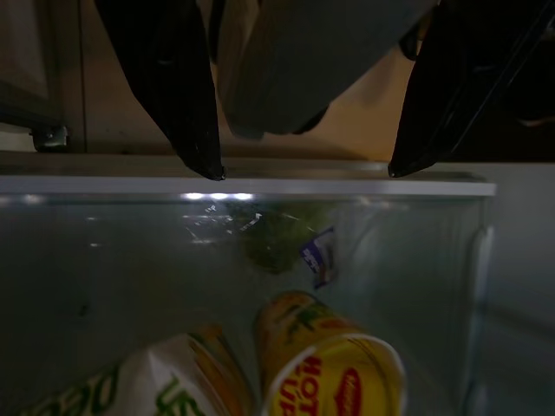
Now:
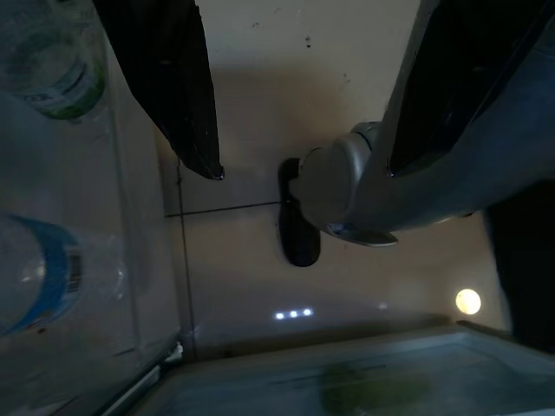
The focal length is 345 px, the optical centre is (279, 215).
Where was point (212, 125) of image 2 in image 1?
on the gripper
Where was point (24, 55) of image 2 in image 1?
out of view
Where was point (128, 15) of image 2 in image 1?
on the gripper
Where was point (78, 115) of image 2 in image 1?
out of view
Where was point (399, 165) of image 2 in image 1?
on the gripper
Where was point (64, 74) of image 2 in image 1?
out of view
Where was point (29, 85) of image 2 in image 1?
out of view
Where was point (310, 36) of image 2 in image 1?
out of view
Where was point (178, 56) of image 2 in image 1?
on the gripper
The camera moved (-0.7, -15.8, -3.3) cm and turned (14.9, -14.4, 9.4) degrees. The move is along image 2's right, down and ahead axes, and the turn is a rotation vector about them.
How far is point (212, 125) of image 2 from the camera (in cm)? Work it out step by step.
In image 1: it moves with the camera, so can't triangulate
Depth ≈ 10.1 cm
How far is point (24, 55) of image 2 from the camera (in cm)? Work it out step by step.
In image 1: out of view, so can't triangulate
Depth ≈ 19.0 cm
